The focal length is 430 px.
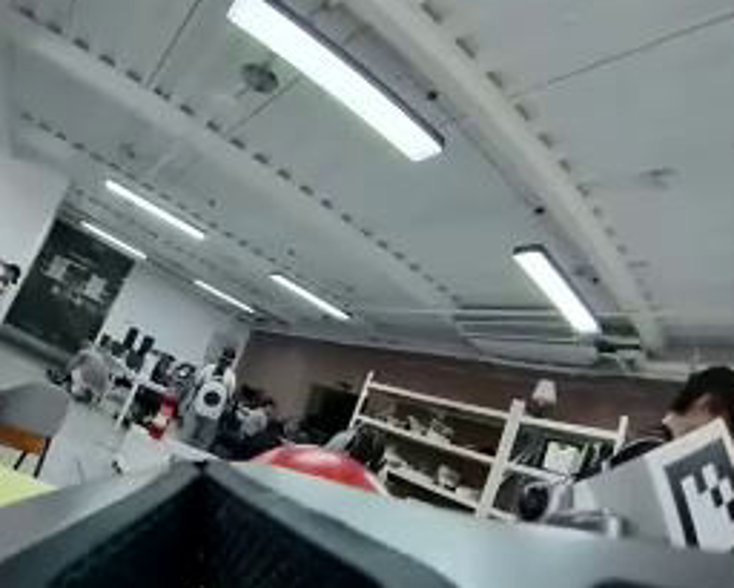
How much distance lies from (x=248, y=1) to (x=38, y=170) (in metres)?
4.345

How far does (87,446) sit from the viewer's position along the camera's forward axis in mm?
3478

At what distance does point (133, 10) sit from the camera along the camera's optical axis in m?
2.005

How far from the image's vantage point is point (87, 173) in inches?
158.13

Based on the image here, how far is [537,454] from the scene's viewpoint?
4102 mm

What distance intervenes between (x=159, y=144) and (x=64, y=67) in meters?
1.212

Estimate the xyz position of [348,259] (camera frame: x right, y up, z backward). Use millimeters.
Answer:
(-183, 354, -4614)

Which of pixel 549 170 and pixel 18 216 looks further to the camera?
pixel 18 216

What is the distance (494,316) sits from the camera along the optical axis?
4.580 metres

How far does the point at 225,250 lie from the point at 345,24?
10.393ft

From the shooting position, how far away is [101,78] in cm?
249.4

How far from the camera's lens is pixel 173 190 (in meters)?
4.270

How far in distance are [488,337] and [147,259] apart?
3.912 meters

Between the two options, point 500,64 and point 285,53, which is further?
point 500,64

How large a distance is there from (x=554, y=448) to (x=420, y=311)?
75.32 inches

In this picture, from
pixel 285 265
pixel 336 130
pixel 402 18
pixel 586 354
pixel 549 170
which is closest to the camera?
pixel 402 18

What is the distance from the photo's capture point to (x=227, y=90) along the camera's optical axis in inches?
102.75

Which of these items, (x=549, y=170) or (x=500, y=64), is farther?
(x=549, y=170)

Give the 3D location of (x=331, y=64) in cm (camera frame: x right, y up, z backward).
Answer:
(-10.2, 97.9, -175.3)

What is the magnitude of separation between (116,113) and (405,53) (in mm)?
2736

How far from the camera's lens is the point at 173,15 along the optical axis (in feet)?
6.659

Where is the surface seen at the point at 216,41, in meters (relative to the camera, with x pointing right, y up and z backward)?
(-0.787, 1.495, -2.196)

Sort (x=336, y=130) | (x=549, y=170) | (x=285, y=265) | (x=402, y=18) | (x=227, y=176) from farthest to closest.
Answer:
(x=285, y=265)
(x=227, y=176)
(x=336, y=130)
(x=549, y=170)
(x=402, y=18)
